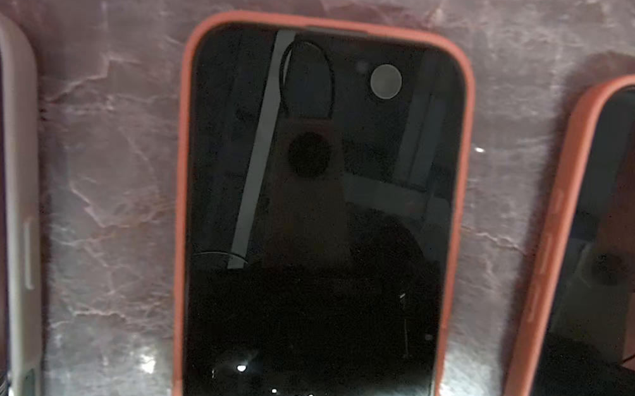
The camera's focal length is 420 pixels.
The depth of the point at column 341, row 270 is 11.8 centimetres.
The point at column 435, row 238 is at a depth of 11.8 centimetres.
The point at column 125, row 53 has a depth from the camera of 11.9 centimetres.
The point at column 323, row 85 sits 11.4 centimetres from the camera.
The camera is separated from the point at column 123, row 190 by 12.1 centimetres.
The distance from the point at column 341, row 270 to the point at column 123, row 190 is 6.4 centimetres.
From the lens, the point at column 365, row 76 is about 11.4 centimetres away.
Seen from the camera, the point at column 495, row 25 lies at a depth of 12.1 centimetres.
